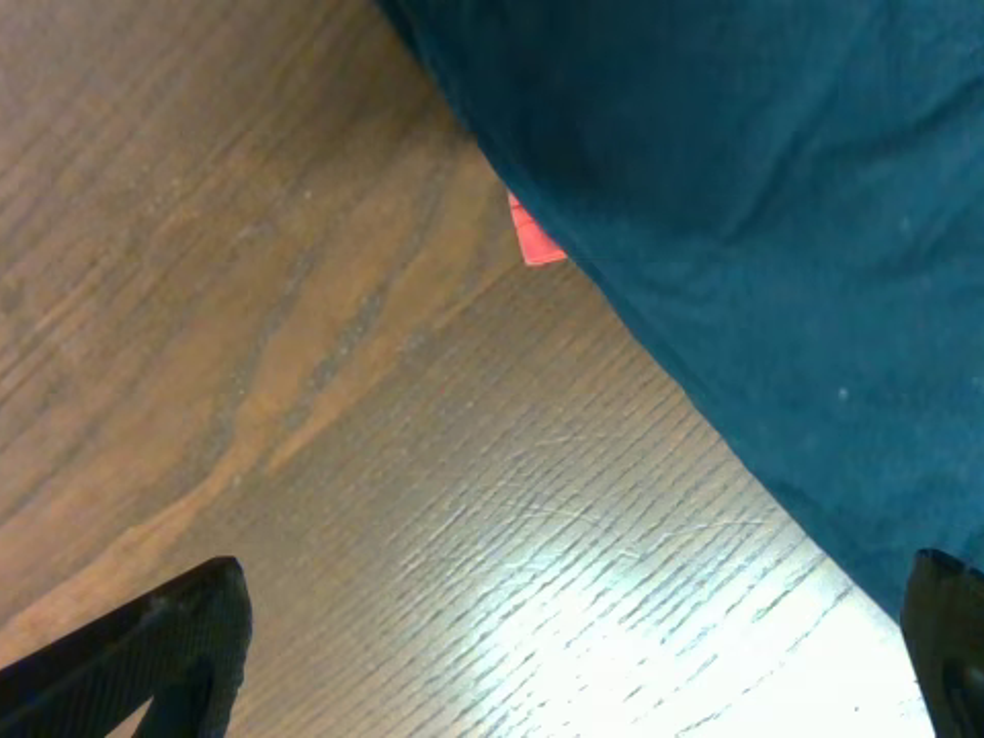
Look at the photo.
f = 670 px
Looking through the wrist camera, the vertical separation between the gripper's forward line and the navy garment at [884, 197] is 0.03 metres up.
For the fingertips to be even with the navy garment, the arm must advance 0.13 metres.
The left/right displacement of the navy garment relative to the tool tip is 0.10 metres right.
